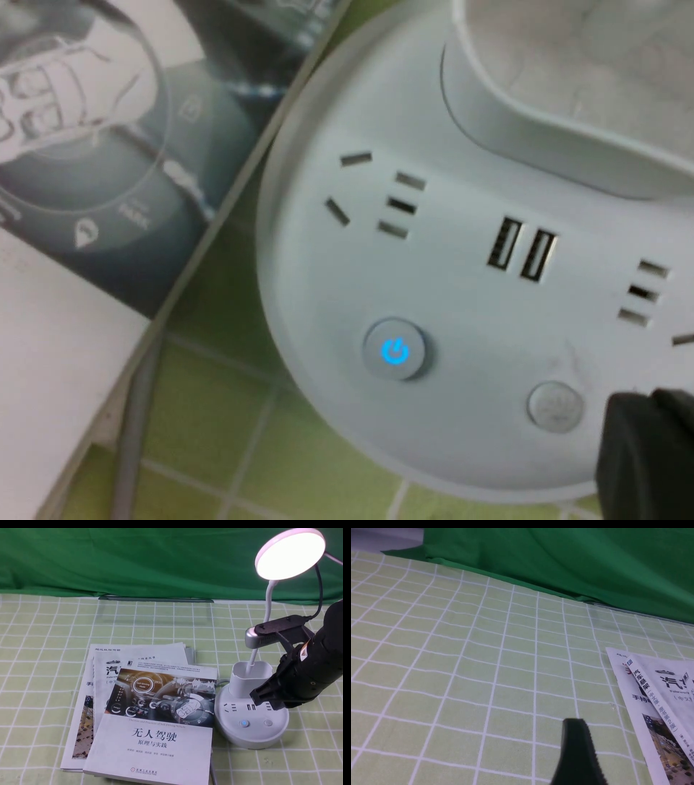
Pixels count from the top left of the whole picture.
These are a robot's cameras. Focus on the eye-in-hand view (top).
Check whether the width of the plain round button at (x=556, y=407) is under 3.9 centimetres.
yes
